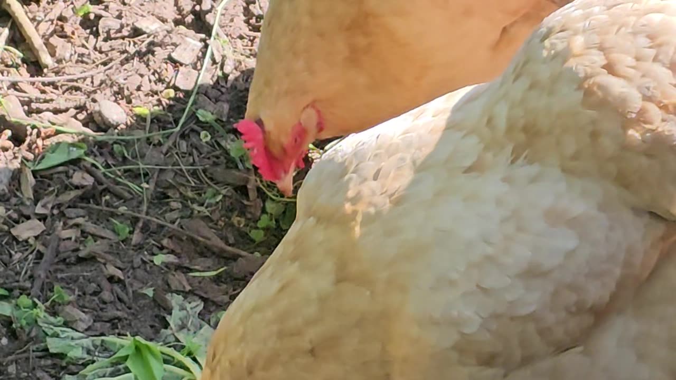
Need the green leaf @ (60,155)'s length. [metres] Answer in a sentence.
From one end to the other, the green leaf @ (60,155) is roughly 0.050 meters.
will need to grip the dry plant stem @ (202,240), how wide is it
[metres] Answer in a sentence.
The dry plant stem @ (202,240) is approximately 0.005 meters in width.
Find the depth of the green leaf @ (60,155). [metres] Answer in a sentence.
The distance between the lens and the green leaf @ (60,155) is 1.096 meters.
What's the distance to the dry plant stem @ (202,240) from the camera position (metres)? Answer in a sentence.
In camera coordinates, the dry plant stem @ (202,240) has a depth of 1.072 meters.
